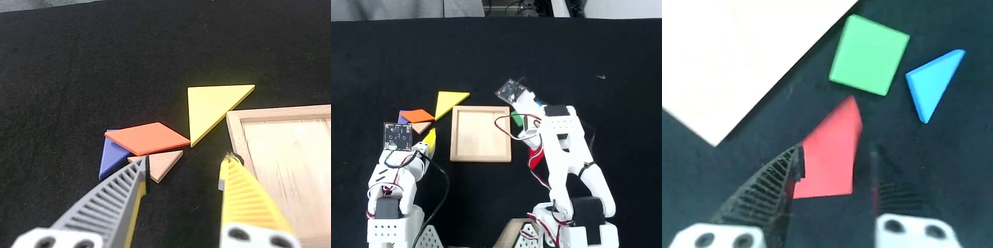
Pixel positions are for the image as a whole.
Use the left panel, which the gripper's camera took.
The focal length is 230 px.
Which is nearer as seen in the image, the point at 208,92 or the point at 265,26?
the point at 208,92

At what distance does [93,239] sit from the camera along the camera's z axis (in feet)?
0.230

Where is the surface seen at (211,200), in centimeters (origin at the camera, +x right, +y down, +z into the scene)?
(3.9, 6.1, 18.2)

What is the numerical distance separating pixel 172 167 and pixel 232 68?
133 mm

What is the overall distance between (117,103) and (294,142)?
0.555ft

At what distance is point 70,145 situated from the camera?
0.733 feet

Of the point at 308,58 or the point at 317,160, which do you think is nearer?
the point at 317,160

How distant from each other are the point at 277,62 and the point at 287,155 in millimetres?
112

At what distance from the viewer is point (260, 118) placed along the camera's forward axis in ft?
0.700

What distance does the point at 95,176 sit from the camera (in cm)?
20.2

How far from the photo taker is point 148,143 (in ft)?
0.659

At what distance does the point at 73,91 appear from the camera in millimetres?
265

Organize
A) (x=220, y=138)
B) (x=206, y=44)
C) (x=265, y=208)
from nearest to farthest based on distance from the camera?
1. (x=265, y=208)
2. (x=220, y=138)
3. (x=206, y=44)

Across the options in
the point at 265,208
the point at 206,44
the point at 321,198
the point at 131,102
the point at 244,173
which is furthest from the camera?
the point at 206,44

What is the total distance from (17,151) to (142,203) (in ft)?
0.434

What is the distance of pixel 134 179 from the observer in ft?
0.354

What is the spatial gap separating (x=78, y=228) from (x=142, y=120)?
0.523 ft

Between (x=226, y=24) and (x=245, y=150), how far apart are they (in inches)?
7.60

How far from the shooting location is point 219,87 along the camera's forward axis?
241 millimetres

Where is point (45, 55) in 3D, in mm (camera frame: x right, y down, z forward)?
(-149, -86, 307)

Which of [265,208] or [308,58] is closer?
[265,208]

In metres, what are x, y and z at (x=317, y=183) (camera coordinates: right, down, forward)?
(0.120, 0.047, 0.179)

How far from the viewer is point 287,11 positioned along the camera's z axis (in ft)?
1.024
